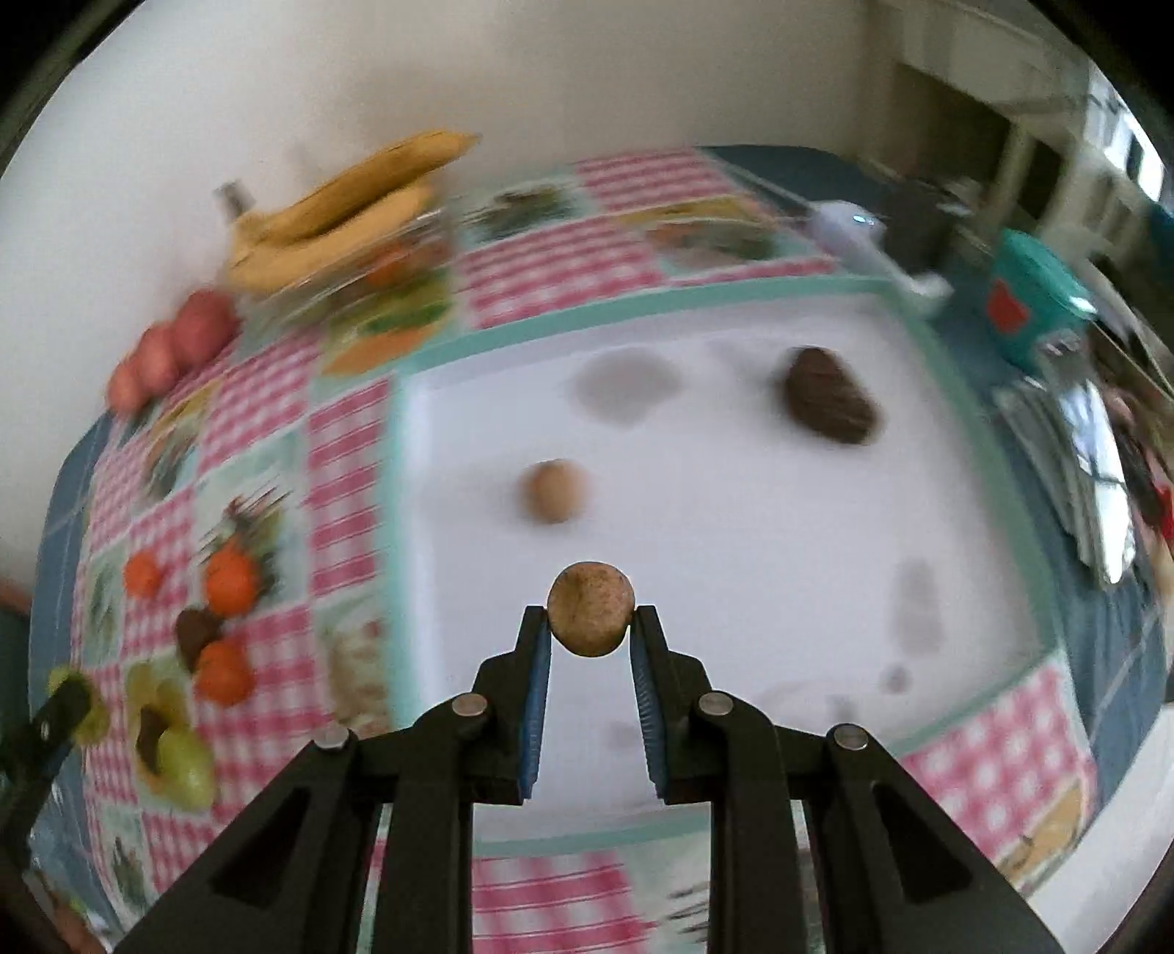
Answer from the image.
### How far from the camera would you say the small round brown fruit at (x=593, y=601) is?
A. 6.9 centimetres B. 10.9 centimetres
B

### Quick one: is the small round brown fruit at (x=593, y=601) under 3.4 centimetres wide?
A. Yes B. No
A

